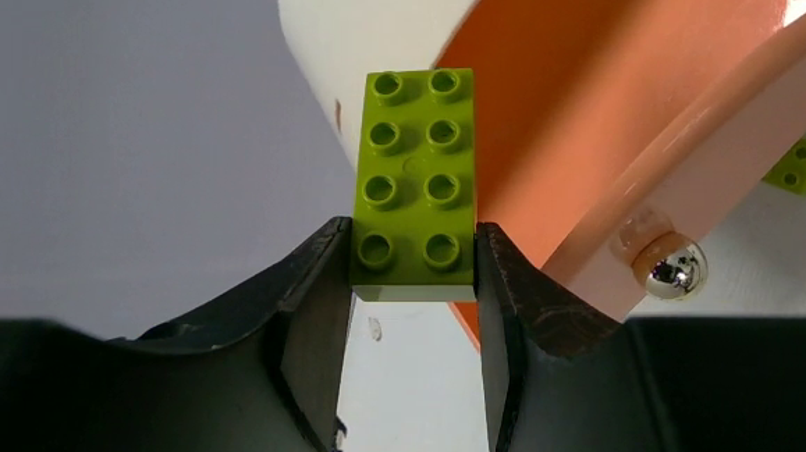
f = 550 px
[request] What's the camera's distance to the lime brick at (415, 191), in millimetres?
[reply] The lime brick at (415, 191) sits about 141 mm away.
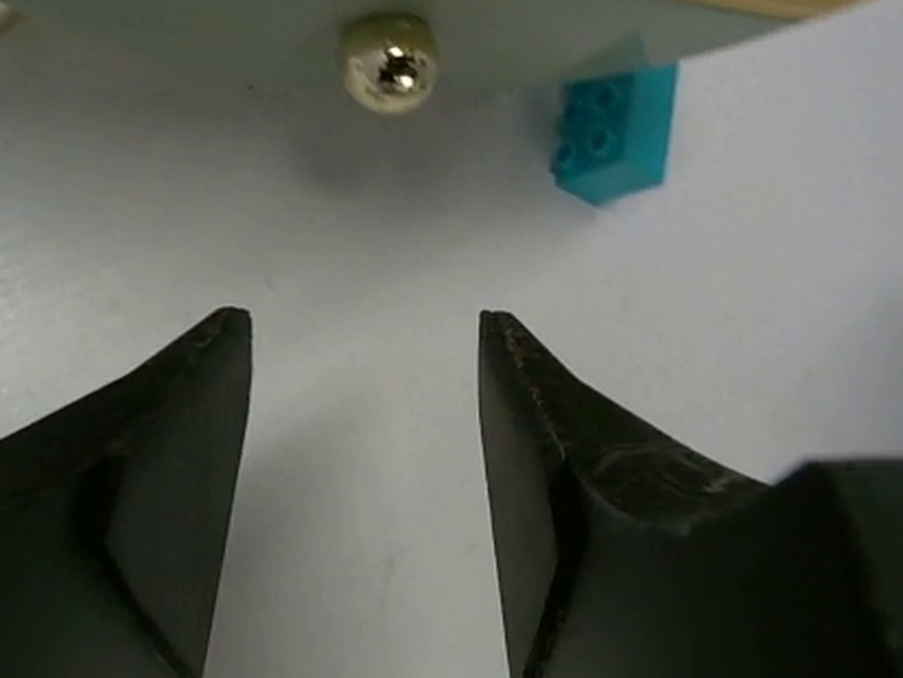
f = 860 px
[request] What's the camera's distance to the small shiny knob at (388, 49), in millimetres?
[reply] The small shiny knob at (388, 49) sits about 180 mm away.
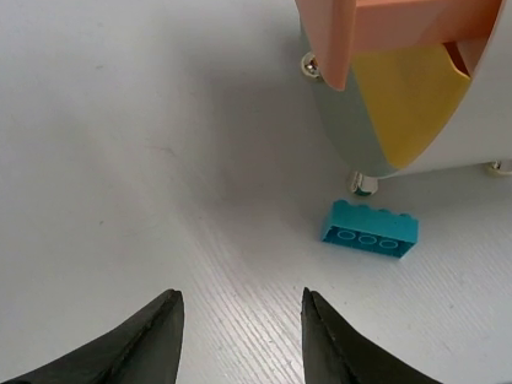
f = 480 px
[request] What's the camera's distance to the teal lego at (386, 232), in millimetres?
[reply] The teal lego at (386, 232) sits about 340 mm away.
